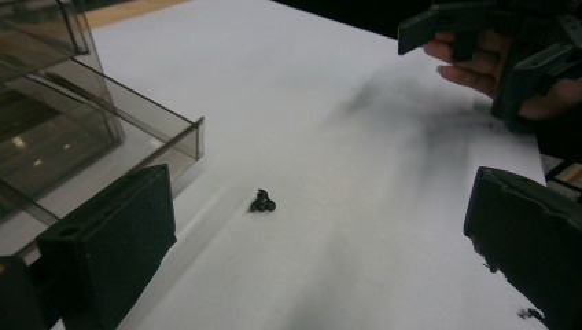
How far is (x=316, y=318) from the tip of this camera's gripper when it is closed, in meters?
0.08

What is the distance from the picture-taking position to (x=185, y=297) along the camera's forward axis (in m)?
0.15

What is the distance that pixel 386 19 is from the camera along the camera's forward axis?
56.1cm

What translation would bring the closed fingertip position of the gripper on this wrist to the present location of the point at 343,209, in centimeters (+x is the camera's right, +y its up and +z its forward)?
(2.7, -2.4, 9.6)

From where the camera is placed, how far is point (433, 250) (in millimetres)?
195

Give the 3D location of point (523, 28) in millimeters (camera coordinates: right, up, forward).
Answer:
(176, 104, 223)

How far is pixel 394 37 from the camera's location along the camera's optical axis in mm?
566

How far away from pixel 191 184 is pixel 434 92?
0.985 feet

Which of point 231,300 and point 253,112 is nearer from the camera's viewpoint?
point 231,300

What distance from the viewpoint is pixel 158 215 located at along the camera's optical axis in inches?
3.11

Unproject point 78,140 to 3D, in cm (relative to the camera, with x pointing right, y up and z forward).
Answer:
(-13.4, 1.5, 18.6)

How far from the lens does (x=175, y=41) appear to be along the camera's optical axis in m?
0.36

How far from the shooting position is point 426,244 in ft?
0.65

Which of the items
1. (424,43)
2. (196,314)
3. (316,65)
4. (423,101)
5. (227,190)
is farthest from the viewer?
(316,65)

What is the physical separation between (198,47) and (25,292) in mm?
355

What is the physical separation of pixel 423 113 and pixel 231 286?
264 mm

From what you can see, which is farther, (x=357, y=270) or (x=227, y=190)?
(x=227, y=190)

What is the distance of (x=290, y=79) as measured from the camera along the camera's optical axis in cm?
33.1

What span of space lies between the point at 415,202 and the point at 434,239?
3.2 cm

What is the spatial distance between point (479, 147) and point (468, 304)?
0.17m

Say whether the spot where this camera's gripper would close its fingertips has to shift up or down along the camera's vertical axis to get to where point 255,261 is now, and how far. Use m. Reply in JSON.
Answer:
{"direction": "down", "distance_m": 0.048}

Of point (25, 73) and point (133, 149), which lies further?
point (133, 149)

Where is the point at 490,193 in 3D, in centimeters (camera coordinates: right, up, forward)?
(4.9, -0.7, 7.2)

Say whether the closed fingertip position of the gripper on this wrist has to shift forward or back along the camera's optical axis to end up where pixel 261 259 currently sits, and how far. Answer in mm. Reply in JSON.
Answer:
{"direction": "forward", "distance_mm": 61}

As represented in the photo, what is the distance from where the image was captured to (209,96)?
0.28 m

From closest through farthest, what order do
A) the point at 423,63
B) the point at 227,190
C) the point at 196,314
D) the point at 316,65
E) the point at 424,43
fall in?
the point at 196,314, the point at 227,190, the point at 424,43, the point at 316,65, the point at 423,63

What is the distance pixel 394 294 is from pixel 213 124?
0.19 meters
